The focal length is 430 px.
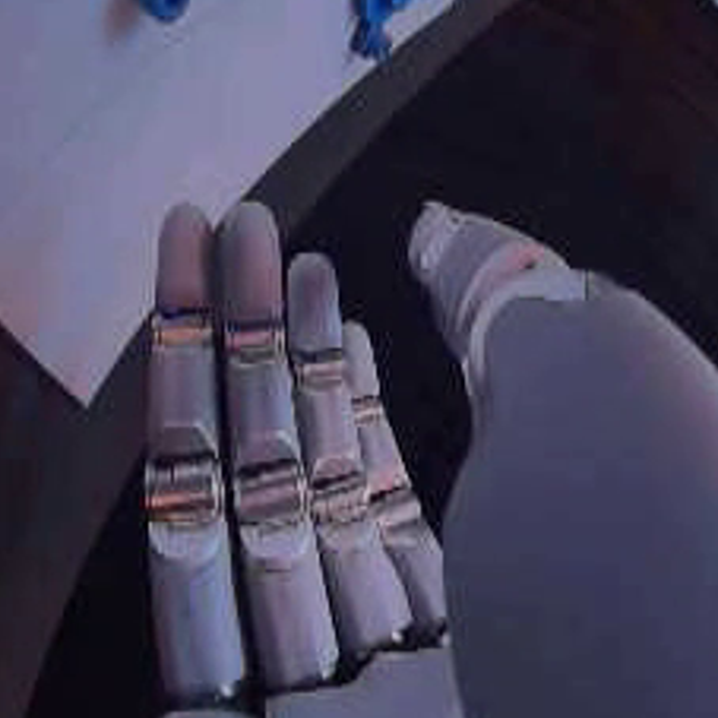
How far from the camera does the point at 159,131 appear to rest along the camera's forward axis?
0.162 metres

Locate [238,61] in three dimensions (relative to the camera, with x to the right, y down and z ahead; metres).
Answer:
(-0.060, -0.108, 0.181)

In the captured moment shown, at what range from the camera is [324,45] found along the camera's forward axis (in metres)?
0.233

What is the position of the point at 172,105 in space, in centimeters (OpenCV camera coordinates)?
(-8.0, -8.1, 16.1)

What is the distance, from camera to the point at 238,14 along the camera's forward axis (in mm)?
161

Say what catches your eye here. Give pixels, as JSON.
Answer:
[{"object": "board", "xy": [23, 80]}]

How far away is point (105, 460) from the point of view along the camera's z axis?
0.261 m

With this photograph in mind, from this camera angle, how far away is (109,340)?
0.199 metres

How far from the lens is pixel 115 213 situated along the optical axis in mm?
163

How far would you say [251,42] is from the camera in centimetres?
18.0

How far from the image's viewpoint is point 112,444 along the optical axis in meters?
0.262
